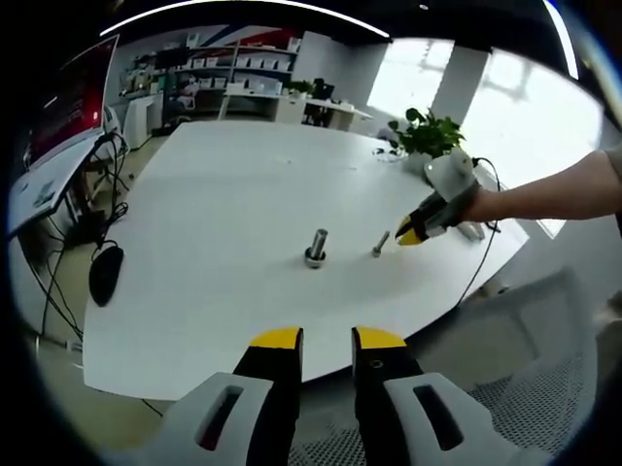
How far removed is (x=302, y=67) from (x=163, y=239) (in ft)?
20.88

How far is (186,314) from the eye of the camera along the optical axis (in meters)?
0.23

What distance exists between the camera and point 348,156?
2.797ft

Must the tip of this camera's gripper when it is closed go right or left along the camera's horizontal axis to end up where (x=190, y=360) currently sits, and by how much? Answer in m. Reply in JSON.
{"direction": "left", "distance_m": 0.162}

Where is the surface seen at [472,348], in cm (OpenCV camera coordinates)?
(30.0, 22.3, 28.3)

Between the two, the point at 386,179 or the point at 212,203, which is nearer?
the point at 212,203

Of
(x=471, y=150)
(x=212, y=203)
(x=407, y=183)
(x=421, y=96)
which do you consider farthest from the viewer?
(x=421, y=96)

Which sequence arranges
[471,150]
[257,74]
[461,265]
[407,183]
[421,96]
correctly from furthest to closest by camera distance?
[257,74]
[421,96]
[471,150]
[407,183]
[461,265]

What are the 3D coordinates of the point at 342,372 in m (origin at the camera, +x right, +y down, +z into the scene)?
(0.027, 0.181, 0.230)

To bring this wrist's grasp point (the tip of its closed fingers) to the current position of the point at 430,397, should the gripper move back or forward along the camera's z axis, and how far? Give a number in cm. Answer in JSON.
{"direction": "back", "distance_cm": 7.7}

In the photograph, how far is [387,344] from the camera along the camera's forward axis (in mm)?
85

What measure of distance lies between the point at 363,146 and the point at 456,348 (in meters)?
1.08

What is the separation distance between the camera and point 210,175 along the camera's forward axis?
19.35 inches

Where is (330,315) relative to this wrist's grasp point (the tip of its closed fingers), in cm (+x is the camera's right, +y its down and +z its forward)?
(1.5, 6.7, 16.7)

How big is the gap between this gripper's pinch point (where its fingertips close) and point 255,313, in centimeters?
17.5

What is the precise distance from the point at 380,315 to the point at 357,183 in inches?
18.00

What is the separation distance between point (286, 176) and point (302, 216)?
0.19 meters

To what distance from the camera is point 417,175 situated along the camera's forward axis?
96.0 centimetres

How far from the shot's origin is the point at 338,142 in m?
1.00

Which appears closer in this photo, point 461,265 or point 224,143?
point 461,265

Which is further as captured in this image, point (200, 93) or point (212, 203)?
point (200, 93)

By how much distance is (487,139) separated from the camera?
2.07 m

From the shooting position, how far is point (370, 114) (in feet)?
14.49

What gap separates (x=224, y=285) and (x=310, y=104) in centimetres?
416.3

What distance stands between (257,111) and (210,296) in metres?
5.88

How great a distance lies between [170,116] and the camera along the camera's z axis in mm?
3176

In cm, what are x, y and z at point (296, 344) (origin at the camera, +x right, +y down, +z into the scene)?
(-1.2, 5.3, 9.1)
